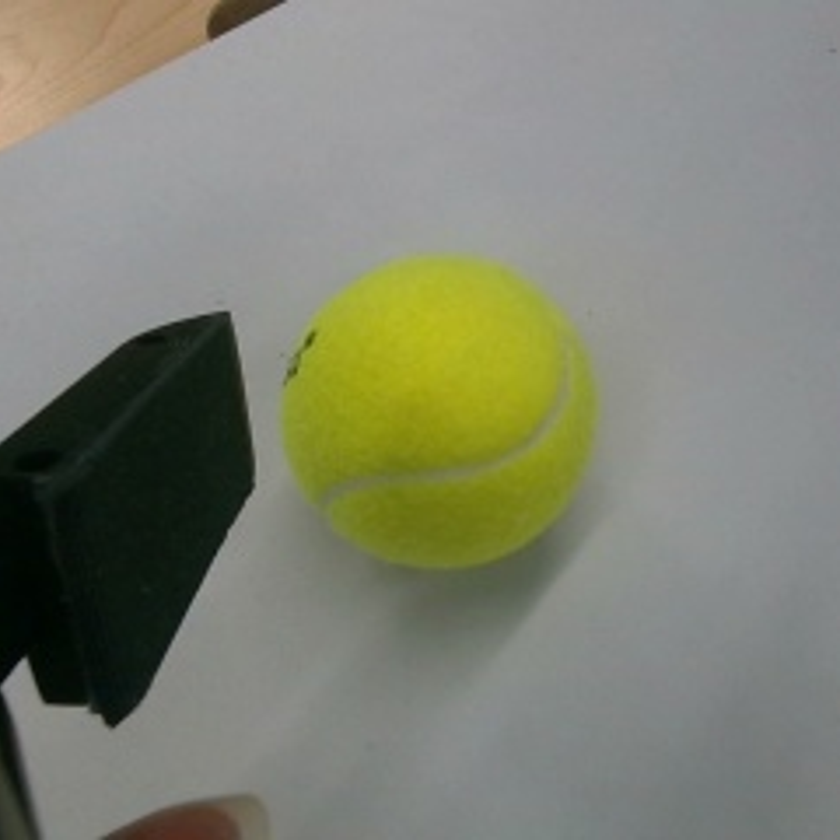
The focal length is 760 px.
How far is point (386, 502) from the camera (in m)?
0.140
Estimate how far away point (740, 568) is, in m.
0.190
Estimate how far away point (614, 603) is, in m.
0.182
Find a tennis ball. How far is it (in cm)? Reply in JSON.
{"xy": [439, 390], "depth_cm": 13.4}
